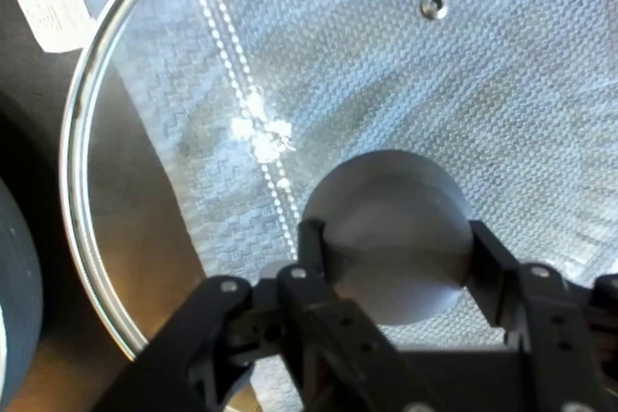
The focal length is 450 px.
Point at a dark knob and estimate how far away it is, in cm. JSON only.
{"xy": [400, 193], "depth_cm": 14.7}
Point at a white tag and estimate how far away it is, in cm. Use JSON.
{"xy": [54, 18], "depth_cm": 23.6}
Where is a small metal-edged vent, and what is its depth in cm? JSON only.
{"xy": [434, 5], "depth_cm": 24.2}
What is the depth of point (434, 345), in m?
0.302
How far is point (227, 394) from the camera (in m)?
0.113
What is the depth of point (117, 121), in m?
0.254
